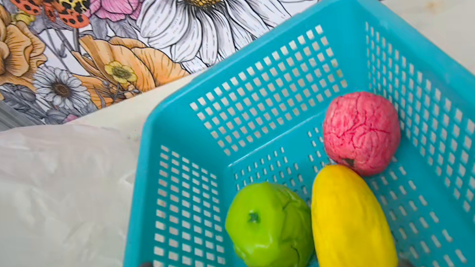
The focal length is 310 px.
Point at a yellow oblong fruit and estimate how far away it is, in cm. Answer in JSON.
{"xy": [349, 224], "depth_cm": 21.5}
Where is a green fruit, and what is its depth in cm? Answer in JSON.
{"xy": [269, 216], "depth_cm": 23.5}
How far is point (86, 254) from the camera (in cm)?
25.3
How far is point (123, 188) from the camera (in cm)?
31.1
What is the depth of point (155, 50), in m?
0.605
